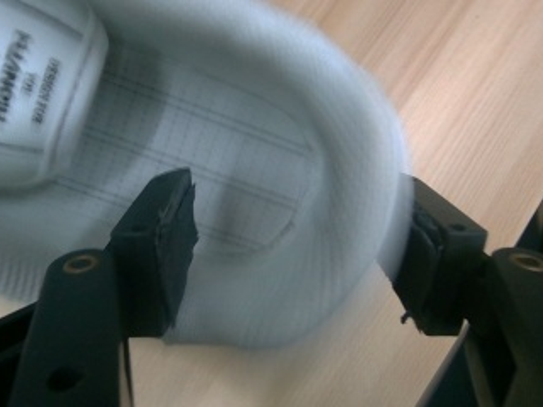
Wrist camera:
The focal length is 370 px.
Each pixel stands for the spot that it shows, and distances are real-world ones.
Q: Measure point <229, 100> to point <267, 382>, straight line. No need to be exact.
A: 12 centimetres or so.
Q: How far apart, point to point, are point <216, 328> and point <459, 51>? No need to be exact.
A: Somewhere around 17 centimetres.
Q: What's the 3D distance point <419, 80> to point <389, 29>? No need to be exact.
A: The distance is about 3 centimetres.
